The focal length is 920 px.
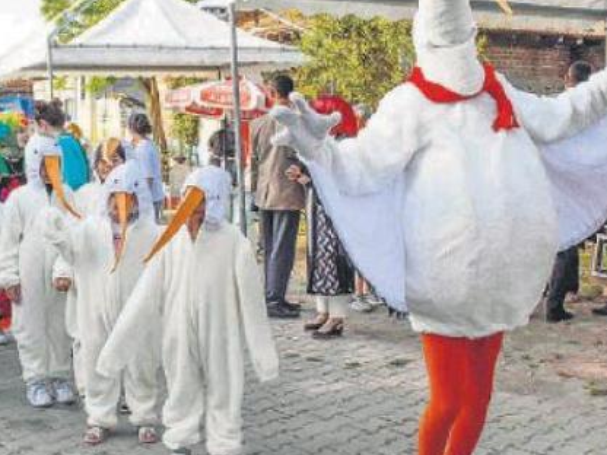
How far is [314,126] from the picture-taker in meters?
3.28

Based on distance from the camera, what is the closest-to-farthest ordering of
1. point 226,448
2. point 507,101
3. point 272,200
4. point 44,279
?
point 507,101, point 226,448, point 44,279, point 272,200

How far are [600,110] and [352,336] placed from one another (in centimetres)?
393

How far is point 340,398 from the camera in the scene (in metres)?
5.70

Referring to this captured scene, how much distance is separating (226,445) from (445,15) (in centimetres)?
223

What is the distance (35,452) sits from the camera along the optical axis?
4.68 m

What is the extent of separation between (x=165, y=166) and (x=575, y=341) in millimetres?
12658

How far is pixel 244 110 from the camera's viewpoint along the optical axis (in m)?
11.9

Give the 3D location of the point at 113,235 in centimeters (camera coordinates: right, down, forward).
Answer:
(-101, 4, 482)

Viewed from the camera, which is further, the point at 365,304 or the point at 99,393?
the point at 365,304

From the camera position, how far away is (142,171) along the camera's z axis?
4.84 m

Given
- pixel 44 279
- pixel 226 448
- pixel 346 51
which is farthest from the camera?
pixel 346 51

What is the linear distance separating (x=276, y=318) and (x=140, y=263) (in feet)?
10.5

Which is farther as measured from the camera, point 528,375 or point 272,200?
point 272,200

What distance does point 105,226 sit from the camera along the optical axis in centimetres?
490

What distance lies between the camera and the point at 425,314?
3.52 metres

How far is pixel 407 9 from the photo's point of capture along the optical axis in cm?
854

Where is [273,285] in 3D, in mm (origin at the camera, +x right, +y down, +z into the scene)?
(-266, 506, 8097)

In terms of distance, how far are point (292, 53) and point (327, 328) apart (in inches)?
174

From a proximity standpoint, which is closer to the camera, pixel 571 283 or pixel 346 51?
pixel 571 283

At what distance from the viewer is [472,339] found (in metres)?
3.55

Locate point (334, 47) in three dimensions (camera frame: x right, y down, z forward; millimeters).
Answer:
(466, -2693, 13699)

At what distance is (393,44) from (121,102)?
45.2ft
